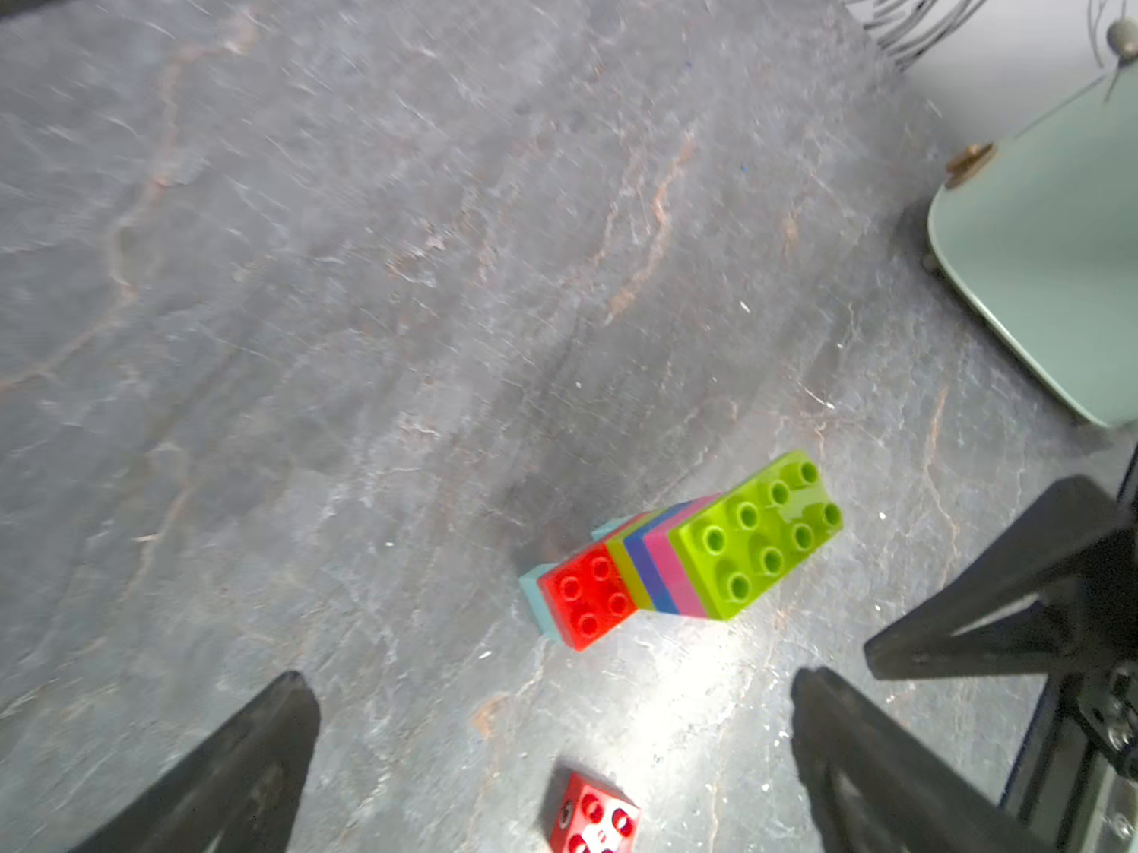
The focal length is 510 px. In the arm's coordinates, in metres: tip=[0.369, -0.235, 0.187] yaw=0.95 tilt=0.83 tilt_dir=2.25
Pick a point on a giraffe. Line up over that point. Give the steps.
Giraffe: pixel (682, 557)
Going straight down, the gripper lands at: (454, 622)
Error right in the image ~ 0.064 m
Error up in the image ~ 0.025 m
Image right, in the arm's axes = (cos(yaw), sin(yaw)) = (cos(0.95), sin(0.95)) = (0.582, 0.813)
Image up, in the arm's axes = (-sin(yaw), cos(yaw)) = (-0.813, 0.582)
Move = error right * image right + error up * image up = 0.064 * (0.582, 0.813) + 0.025 * (-0.813, 0.582) = (0.017, 0.067) m
Target = tip + move = (0.369, -0.235) + (0.017, 0.067) = (0.386, -0.168) m
Distance to move = sqrt(0.017**2 + 0.067**2) = 0.069 m
Lined up before the move (within 0.02 m)? 0.069 >= 0.02, so no
